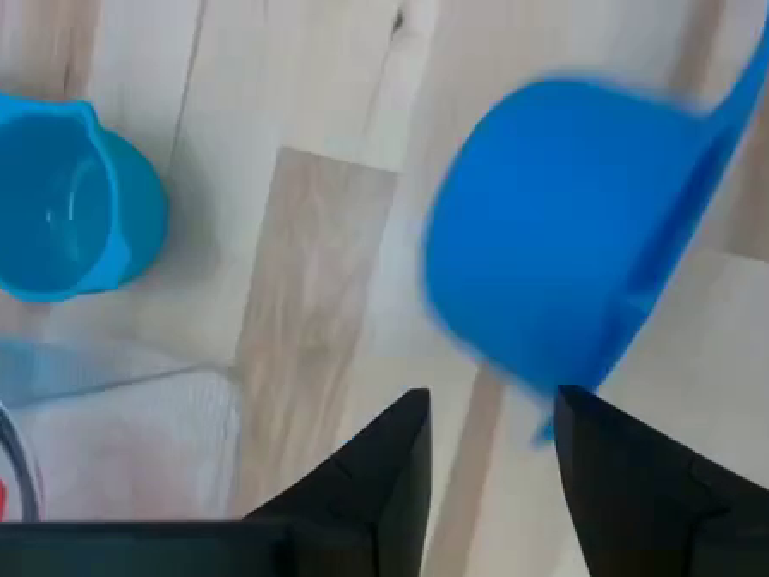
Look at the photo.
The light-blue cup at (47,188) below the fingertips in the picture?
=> No
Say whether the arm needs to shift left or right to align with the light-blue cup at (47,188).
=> Left
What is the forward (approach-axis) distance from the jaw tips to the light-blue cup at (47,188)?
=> 110 mm
